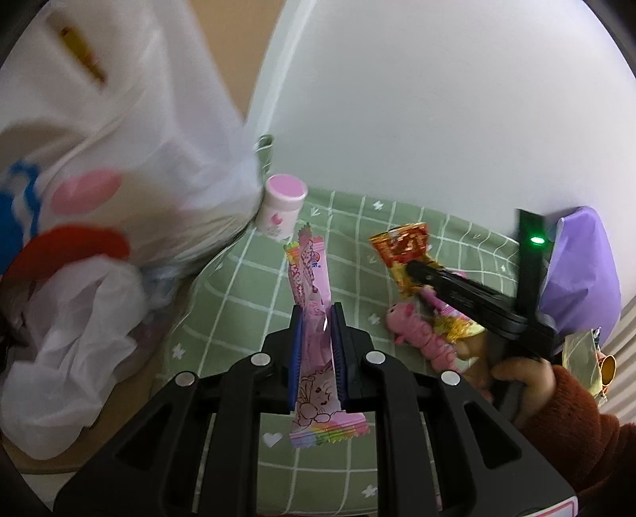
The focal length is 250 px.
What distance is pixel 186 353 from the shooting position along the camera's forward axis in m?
0.183

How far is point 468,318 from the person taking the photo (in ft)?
0.865

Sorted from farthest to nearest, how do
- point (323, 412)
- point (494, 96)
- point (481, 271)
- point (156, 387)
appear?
point (481, 271) > point (494, 96) > point (156, 387) > point (323, 412)

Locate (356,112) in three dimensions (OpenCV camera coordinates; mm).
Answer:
(53, -180, 266)

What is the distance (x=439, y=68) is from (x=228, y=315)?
0.371 metres

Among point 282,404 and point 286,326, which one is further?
point 286,326

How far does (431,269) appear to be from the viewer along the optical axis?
0.770 feet

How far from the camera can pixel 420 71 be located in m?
0.208

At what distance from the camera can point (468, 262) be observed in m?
0.364

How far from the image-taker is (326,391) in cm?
10.4

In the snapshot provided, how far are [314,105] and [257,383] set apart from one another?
0.304 metres

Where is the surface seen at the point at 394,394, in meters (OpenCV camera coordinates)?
(0.023, 0.039, 0.058)

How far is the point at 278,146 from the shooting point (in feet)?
1.032

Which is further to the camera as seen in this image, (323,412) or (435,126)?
(435,126)

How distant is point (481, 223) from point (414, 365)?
27.8 cm

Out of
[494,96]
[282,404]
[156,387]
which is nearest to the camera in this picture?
[282,404]

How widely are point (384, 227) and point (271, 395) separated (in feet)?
1.108

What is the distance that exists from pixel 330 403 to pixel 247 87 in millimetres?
279

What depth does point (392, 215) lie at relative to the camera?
0.363 meters

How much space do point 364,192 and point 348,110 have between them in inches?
5.07

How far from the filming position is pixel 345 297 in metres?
0.288

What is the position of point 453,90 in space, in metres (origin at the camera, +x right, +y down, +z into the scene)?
(0.174, -0.207, 0.215)

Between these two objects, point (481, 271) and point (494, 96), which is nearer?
point (494, 96)
